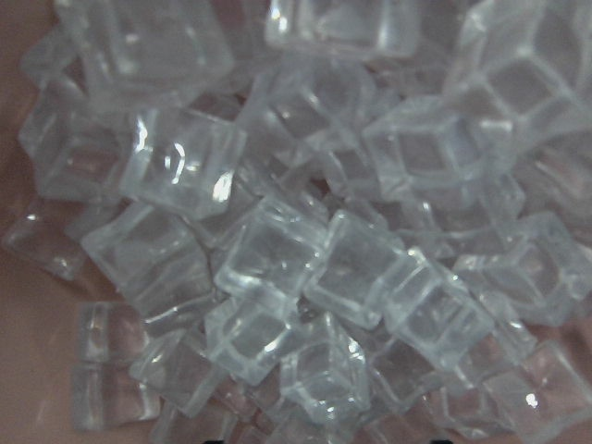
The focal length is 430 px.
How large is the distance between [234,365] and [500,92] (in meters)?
0.105

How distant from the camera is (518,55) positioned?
0.259 feet

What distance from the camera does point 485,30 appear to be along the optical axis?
0.084 metres

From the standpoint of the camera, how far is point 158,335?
14.2 cm

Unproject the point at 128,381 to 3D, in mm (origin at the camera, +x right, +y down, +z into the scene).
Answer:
(-59, 55, 150)

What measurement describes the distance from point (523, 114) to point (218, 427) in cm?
13.8

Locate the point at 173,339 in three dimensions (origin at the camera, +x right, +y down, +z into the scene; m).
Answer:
(-0.040, 0.037, 0.140)

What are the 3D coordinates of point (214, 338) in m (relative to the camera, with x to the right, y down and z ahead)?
(-0.026, 0.035, 0.134)

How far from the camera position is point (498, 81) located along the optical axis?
0.084 meters

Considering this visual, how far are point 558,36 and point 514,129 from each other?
19 mm

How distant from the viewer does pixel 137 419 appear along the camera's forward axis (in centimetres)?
15.0

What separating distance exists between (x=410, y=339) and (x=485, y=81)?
0.240ft

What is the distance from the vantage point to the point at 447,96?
0.095 meters

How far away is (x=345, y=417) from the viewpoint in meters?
0.145

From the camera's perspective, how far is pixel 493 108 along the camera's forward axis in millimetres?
90

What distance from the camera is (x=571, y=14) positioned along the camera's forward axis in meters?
0.078

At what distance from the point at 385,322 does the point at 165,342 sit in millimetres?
71
